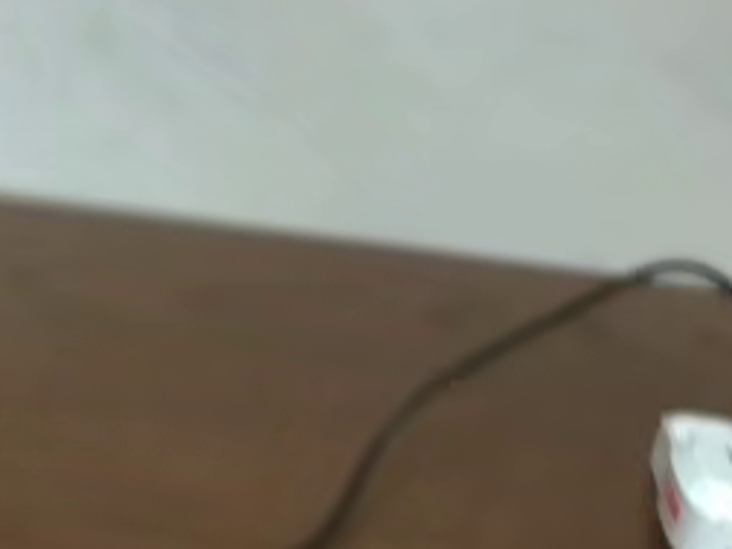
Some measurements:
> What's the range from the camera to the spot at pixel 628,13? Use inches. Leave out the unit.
22.0
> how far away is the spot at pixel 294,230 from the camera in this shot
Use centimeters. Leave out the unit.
63.7
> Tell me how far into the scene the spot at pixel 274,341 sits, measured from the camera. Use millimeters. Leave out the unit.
513
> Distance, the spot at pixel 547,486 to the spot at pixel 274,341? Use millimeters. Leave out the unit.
172
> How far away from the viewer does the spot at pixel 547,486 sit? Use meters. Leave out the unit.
0.418
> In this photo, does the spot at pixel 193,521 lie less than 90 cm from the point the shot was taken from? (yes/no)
yes
